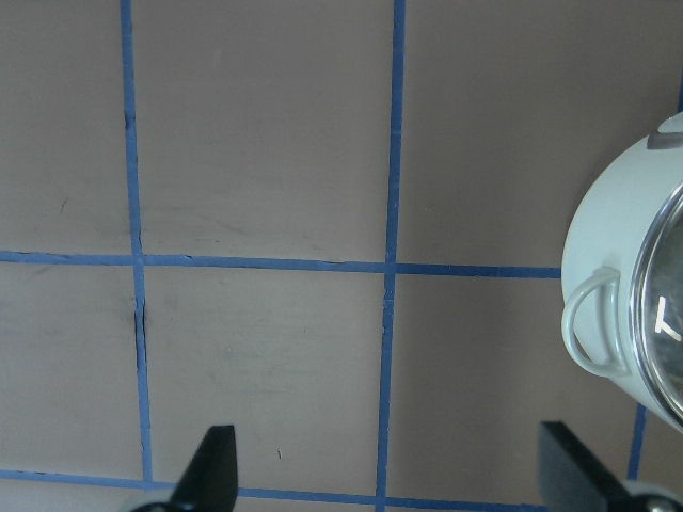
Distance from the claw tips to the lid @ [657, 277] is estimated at 25.8 centimeters.
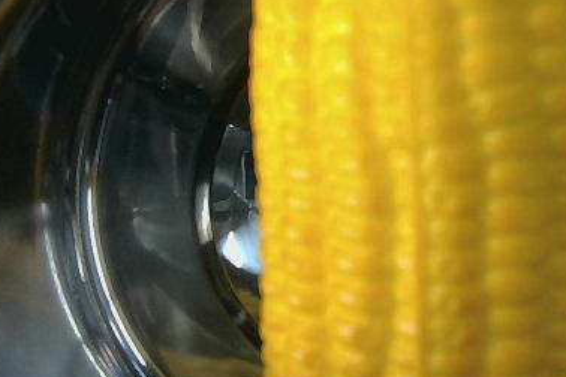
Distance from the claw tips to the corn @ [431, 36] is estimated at 9.8 centimeters.
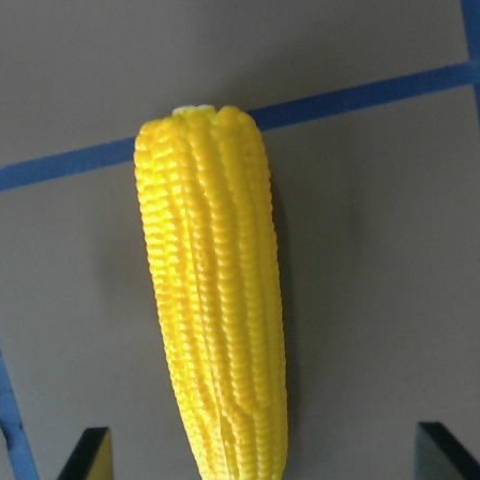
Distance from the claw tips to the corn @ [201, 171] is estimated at 9.4 centimeters.
